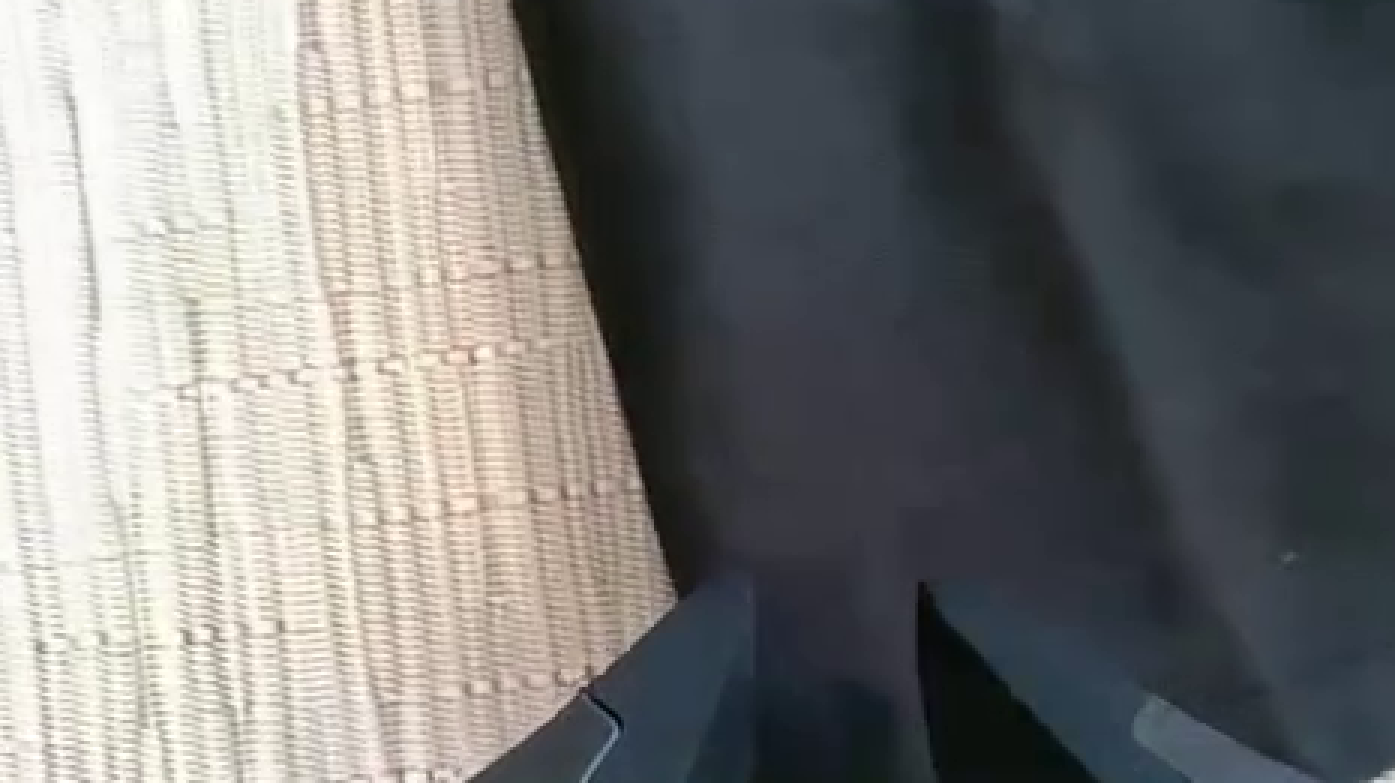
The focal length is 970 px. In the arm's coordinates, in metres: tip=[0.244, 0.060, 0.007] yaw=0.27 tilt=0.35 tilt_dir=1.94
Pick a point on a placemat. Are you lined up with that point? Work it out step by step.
Placemat: pixel (181, 358)
Spot straight below the gripper: (839, 598)
Offset right in the picture ≈ -0.087 m
Offset up in the picture ≈ 0.030 m
Picture right, in the arm's axes = (cos(yaw), sin(yaw)) = (cos(0.27), sin(0.27)) = (0.964, 0.267)
Picture up, in the arm's axes = (-sin(yaw), cos(yaw)) = (-0.267, 0.964)
Move = offset right × picture right + offset up × picture up = -0.087 × (0.964, 0.267) + 0.030 × (-0.267, 0.964) = (-0.092, 0.006) m
Goal = tip + move = (0.244, 0.060) + (-0.092, 0.006) = (0.152, 0.066) m
Distance to move = √((-0.092)² + 0.006²) = 0.092 m
Lined up (within 0.02 m)? 0.092 ≥ 0.02, so no
